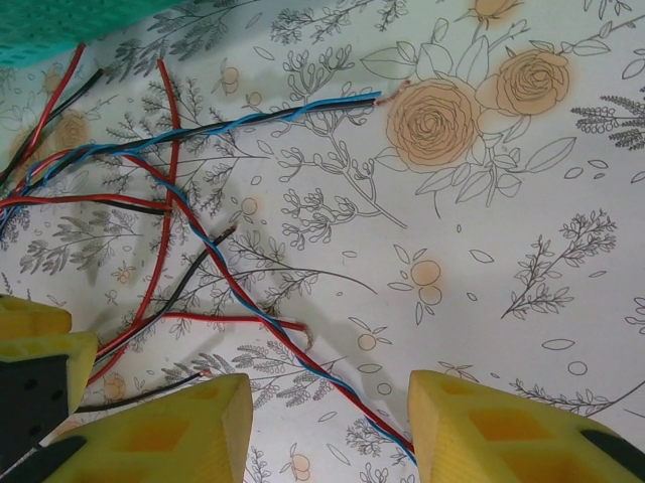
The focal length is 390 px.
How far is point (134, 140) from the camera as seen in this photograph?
22.9 centimetres

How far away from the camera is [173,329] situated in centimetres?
22.2

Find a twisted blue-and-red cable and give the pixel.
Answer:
(221, 266)

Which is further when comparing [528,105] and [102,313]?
[102,313]

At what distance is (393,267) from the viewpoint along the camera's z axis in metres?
0.18

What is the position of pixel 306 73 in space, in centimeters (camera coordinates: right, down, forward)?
(-0.9, -8.1, 19.0)

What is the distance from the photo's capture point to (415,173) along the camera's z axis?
0.17 meters

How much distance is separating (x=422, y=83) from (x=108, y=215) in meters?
0.19

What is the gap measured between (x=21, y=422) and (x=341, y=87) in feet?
0.69

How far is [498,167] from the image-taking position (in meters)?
0.16

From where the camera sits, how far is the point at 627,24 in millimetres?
146

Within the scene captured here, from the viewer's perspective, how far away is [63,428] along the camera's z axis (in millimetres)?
256

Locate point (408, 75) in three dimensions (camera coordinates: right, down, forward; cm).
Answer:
(3.7, -7.3, 17.4)

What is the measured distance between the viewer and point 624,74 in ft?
0.48

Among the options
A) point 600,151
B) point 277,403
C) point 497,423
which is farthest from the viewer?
point 277,403

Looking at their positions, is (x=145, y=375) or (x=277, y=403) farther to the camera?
(x=145, y=375)

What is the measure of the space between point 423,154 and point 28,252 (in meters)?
0.26

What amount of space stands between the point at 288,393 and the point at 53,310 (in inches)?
5.85
